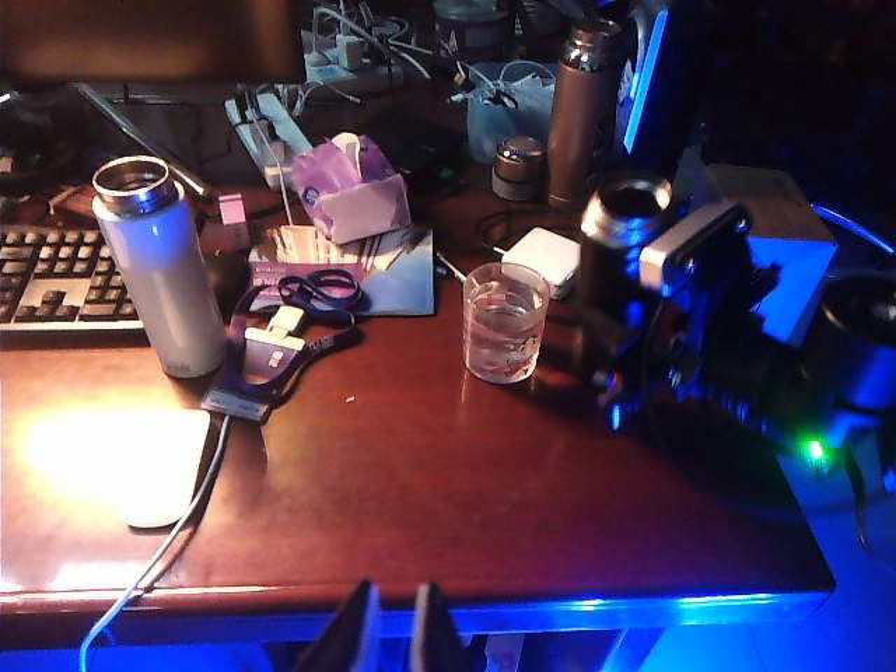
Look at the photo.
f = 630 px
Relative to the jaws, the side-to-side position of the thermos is 11.1 cm right.
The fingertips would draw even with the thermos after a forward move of 32.8 cm.
